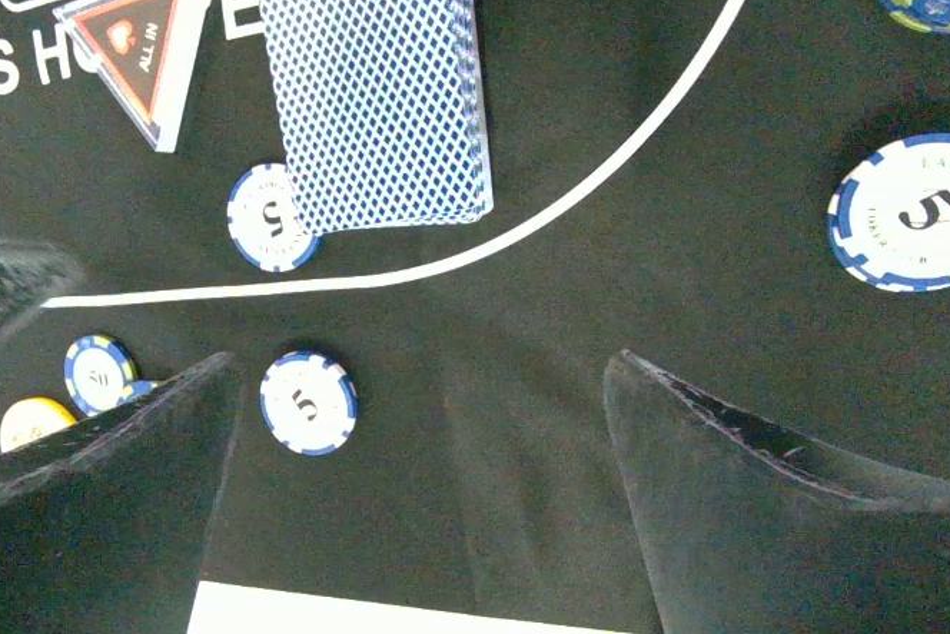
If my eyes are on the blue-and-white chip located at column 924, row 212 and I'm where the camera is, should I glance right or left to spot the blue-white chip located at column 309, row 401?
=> left
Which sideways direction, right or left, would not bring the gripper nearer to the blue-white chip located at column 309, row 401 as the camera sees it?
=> right
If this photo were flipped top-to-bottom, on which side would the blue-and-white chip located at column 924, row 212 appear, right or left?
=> right
